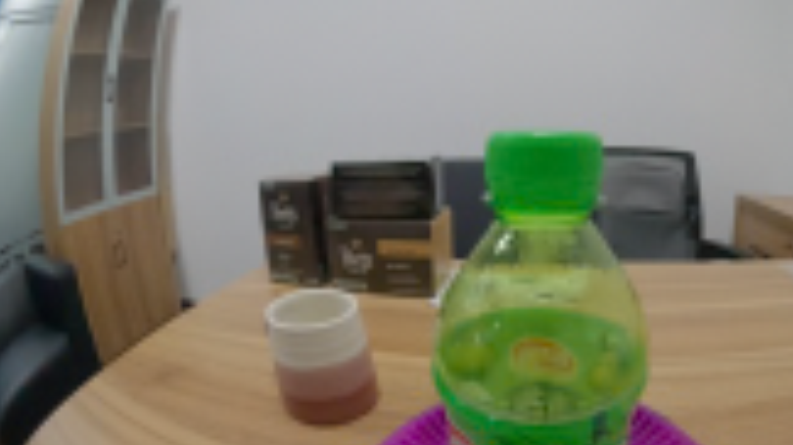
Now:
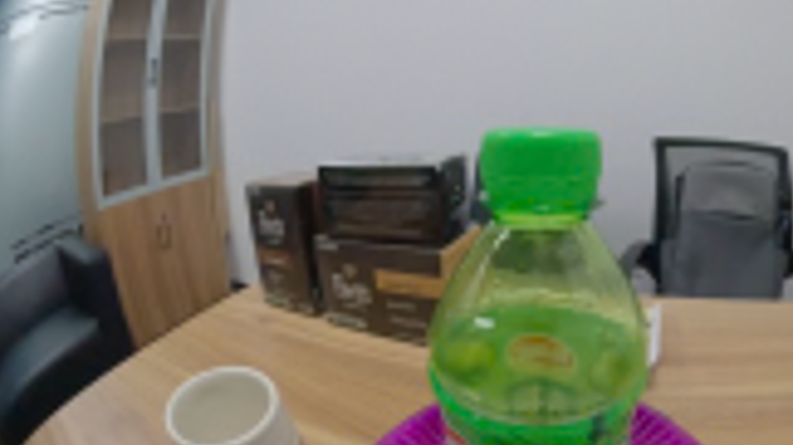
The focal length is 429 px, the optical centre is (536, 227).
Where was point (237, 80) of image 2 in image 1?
[185, 99]
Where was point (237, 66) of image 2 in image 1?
[185, 85]
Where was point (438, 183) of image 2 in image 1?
[427, 174]
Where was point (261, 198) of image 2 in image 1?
[275, 191]
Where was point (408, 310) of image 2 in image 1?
[404, 269]
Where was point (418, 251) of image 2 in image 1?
[413, 224]
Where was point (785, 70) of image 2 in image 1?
[693, 84]
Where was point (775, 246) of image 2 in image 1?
[685, 237]
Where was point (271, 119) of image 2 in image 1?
[218, 138]
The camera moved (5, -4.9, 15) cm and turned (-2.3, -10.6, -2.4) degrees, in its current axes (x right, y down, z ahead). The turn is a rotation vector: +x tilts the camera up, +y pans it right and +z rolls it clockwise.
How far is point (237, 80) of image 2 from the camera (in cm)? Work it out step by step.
Same point in image 1: (185, 99)
Lens distortion: too large to triangulate
Estimated depth ≈ 167.0 cm
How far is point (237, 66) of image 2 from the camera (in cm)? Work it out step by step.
Same point in image 1: (185, 85)
Lens distortion: too large to triangulate
Estimated depth ≈ 165.1 cm
